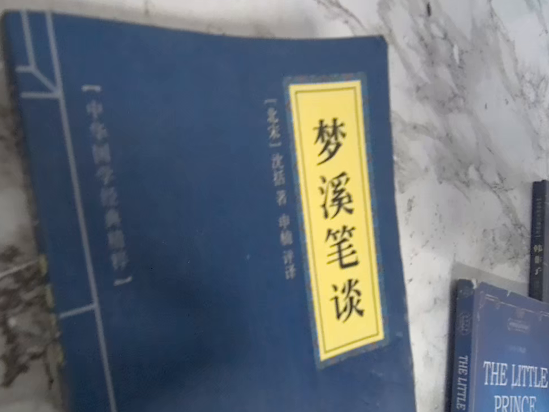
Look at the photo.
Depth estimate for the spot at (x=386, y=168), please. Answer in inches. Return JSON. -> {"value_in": 7.7}
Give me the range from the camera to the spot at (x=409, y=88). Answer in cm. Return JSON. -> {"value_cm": 24.0}
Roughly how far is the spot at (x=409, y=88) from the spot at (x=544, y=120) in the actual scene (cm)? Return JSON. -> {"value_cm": 26.6}
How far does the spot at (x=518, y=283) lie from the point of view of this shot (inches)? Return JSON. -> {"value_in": 14.1}
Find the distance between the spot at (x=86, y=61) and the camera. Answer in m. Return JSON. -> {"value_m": 0.095}
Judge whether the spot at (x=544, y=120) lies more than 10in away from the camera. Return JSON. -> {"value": true}
